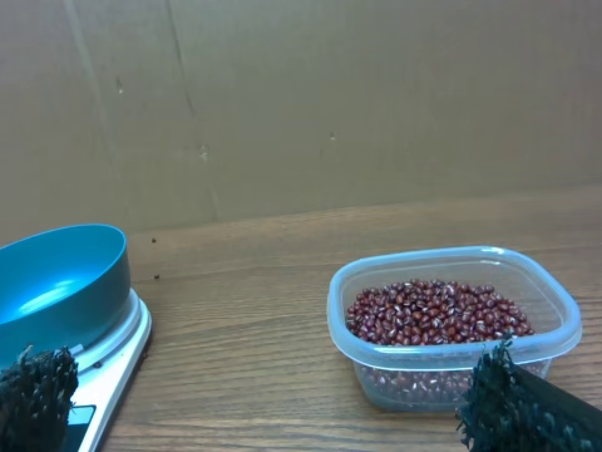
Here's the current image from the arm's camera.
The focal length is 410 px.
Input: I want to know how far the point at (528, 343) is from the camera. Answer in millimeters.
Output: Around 246 mm.
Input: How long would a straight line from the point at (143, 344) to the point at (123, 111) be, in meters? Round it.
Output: Around 0.36 m.
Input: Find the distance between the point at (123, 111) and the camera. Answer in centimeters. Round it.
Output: Around 58 cm.
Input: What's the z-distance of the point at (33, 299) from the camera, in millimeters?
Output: Around 404 mm.
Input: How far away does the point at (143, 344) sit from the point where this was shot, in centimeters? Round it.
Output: Around 38 cm.
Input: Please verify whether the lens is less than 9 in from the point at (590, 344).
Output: No.
